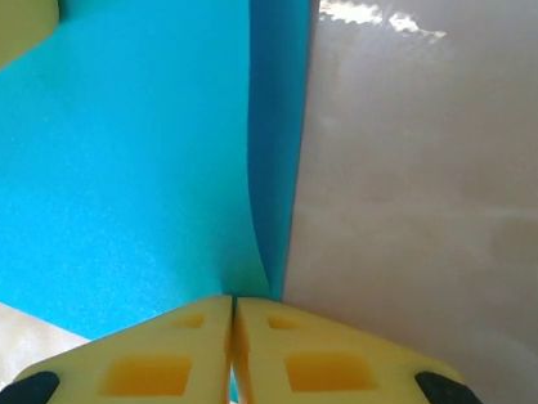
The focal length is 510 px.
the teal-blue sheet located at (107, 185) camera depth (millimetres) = 96
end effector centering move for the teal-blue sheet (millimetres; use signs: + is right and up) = [-25, 21]
